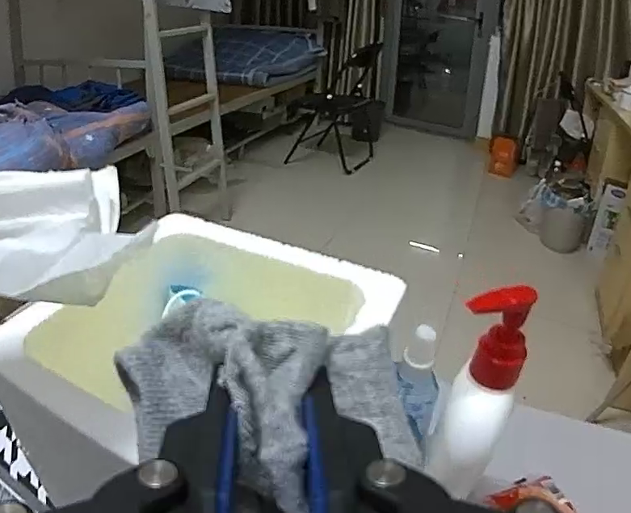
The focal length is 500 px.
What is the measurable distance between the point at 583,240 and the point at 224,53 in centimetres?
250.9

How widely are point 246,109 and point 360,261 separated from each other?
153.7 centimetres

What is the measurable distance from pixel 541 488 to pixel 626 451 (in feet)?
0.405

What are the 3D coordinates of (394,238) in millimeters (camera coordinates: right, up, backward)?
(365, 81, -2263)

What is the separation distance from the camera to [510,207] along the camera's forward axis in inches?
105.81

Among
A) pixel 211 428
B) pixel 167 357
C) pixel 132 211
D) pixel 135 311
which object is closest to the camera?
pixel 211 428

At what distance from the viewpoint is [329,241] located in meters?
2.188

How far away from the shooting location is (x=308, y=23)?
3479 mm

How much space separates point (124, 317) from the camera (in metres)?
0.292

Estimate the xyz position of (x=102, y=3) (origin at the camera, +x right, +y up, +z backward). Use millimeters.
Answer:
(-1261, 1541, -2518)

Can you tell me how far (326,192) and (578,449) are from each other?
233.9cm

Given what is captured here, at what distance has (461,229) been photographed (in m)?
2.398

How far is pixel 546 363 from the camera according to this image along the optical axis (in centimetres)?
158.7

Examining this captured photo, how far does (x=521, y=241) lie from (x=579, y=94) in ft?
4.829

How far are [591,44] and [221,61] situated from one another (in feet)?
8.440

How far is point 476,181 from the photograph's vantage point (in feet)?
9.721

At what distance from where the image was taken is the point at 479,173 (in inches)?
122.70

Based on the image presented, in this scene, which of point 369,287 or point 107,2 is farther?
point 107,2

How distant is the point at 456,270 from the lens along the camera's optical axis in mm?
2060

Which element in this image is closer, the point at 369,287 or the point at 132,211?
the point at 369,287

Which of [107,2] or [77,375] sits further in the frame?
[107,2]

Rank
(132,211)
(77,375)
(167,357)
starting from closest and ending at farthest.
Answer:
(167,357) < (77,375) < (132,211)

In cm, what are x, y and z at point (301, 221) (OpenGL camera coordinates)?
(-6.4, 16.4, -233.9)
